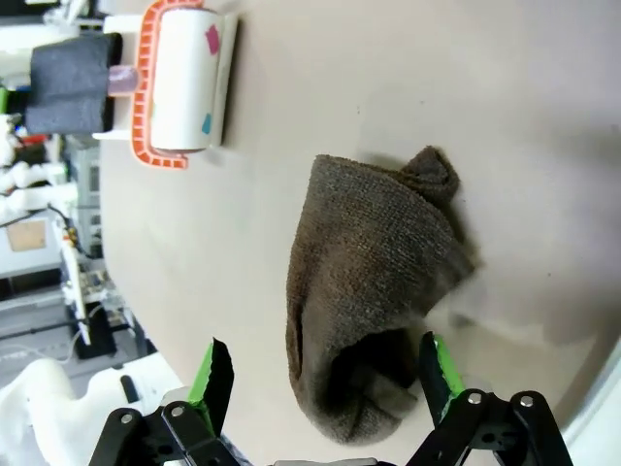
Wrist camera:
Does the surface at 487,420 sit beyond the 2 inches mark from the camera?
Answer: yes
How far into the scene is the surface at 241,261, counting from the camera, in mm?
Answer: 276 millimetres
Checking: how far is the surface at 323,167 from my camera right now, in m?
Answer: 0.139 metres
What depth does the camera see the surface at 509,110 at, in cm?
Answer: 12.2 centimetres
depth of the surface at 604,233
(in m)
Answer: 0.102 metres
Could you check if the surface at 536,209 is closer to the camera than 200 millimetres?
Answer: yes
